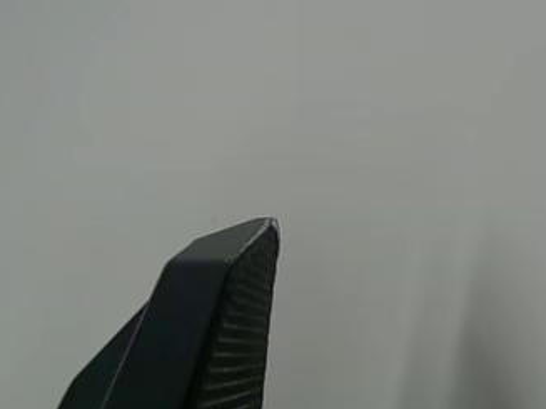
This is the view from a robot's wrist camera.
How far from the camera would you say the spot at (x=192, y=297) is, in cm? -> 7.1 cm
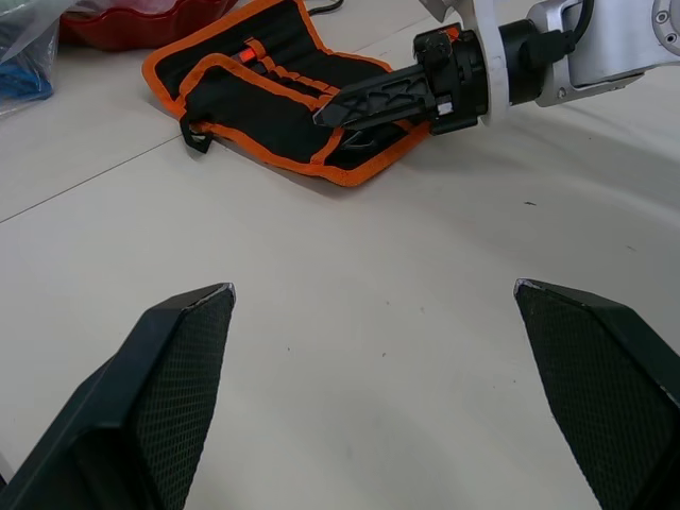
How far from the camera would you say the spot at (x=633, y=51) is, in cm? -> 22.9 cm
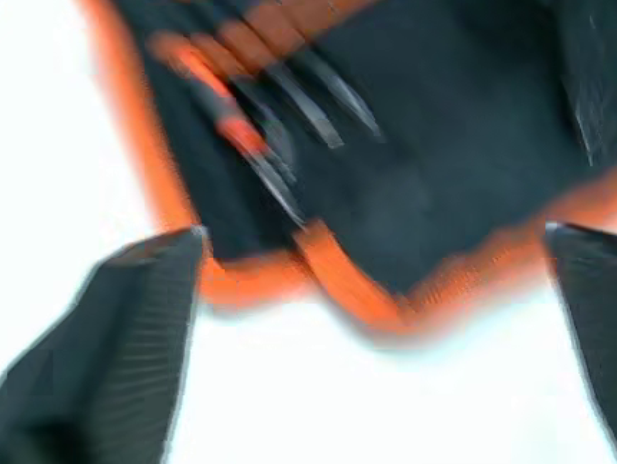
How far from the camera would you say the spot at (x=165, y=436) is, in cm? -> 8.3 cm
